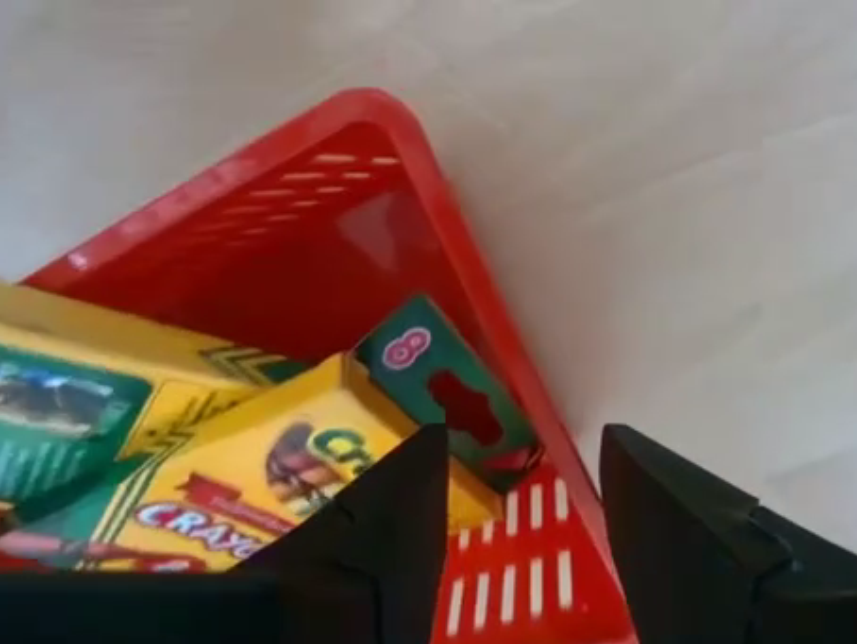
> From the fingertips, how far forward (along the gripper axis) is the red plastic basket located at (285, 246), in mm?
64 millimeters or so.
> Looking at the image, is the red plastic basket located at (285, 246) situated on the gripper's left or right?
Pretty sure it's left.
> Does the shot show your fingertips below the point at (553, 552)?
No.
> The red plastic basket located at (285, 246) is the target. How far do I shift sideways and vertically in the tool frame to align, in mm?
The gripper should go 58 millimeters left and 25 millimeters up.
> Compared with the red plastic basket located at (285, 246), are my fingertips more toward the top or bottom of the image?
The fingertips are closer to the bottom edge than the red plastic basket located at (285, 246).
